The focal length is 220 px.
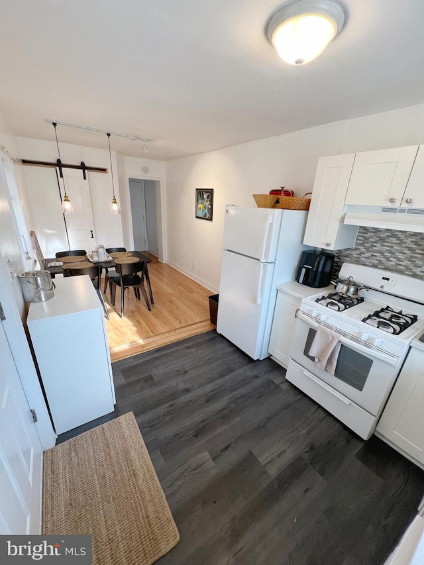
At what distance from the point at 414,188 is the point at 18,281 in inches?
109

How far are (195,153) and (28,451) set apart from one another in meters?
4.29

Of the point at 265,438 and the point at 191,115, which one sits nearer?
the point at 265,438

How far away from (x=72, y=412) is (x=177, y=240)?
402 centimetres

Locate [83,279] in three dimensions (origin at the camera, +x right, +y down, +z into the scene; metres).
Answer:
(-1.19, -0.03, 2.08)

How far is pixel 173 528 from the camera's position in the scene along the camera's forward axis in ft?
4.03

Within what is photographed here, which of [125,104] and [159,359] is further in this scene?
[159,359]

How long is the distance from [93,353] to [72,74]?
1939 mm

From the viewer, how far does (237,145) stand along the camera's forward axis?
126 inches

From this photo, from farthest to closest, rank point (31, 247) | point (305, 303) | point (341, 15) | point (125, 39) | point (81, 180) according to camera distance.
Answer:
point (81, 180), point (31, 247), point (305, 303), point (125, 39), point (341, 15)

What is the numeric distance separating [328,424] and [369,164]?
6.84 ft

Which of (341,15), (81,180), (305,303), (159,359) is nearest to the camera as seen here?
(341,15)

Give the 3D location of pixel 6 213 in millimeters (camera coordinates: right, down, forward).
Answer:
(-1449, -485, 1570)

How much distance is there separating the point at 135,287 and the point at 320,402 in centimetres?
284

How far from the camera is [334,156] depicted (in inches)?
73.9

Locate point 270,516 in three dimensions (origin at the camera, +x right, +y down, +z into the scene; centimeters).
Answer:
(34, 137, 130)

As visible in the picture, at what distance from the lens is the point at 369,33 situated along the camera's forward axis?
3.41 ft

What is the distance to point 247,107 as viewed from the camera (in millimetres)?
1908

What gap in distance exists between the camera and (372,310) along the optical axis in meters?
1.84

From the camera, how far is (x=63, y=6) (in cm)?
96

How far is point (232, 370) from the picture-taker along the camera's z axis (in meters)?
2.37

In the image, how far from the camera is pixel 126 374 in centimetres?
224

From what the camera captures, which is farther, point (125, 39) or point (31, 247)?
point (31, 247)
